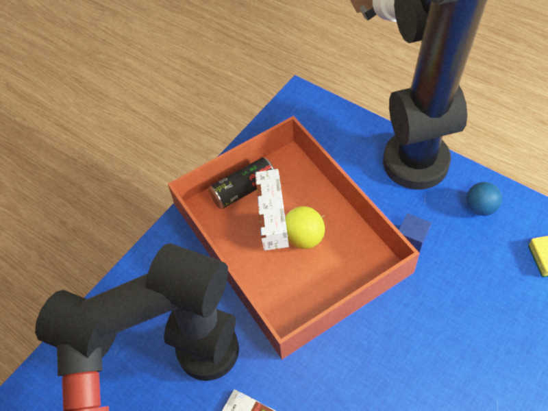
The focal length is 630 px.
### distance from camera to the box seen at (271, 210)?
A) 23.4 inches
B) 89.7 inches
C) 12.0 inches
D) 45.8 inches
D

### Can you measure the box seen at (271, 210) to the ball seen at (483, 198)?
A) 7.7 inches
B) 16.0 inches
B

### Next, the distance between the can seen at (238, 183) and the spot at (357, 274).
A) 11.6 inches
B) 7.9 inches
A

### What's the depth of the spot at (479, 35) in this frame?
A) 61.4 inches
B) 144.2 inches
C) 220.9 inches
D) 94.1 inches
D

### I need to know which of the can seen at (238, 183) and the spot at (160, 284) is farther from the camera.
A) the spot at (160, 284)
B) the can seen at (238, 183)
B

### What's nearer the camera in this picture, the spot at (239, 94) or the block seen at (415, 230)?
A) the spot at (239, 94)
B) the block seen at (415, 230)
B

